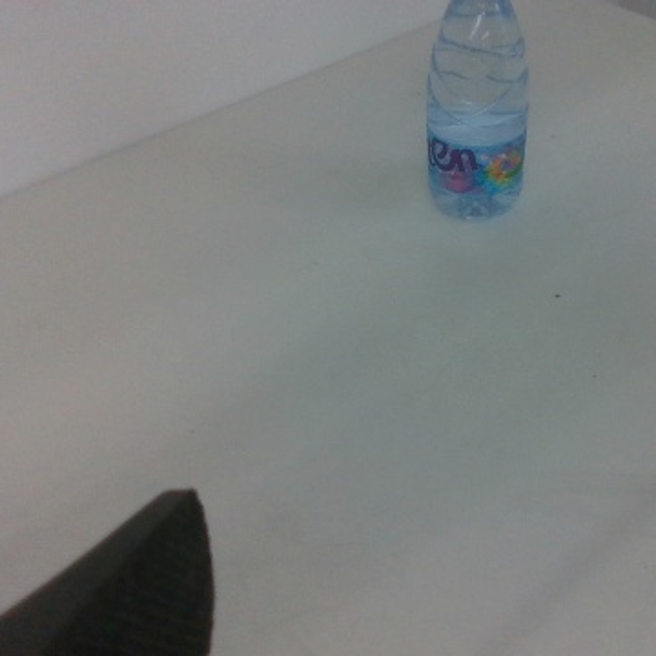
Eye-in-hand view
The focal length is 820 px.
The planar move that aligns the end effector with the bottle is 17 millimeters to the right and 33 millimeters up.
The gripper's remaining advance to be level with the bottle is 421 millimeters.
